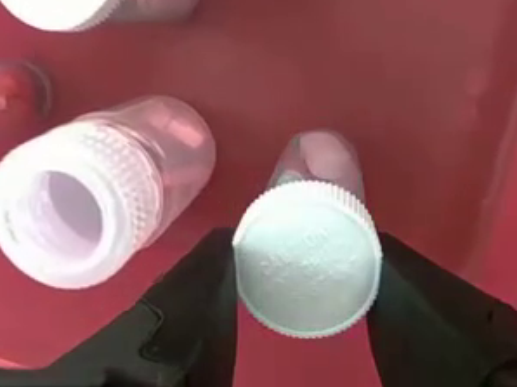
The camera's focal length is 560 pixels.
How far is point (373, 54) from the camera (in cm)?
15.7
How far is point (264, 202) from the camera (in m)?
0.100
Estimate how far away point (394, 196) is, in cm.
16.6
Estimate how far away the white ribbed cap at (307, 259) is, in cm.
10.1
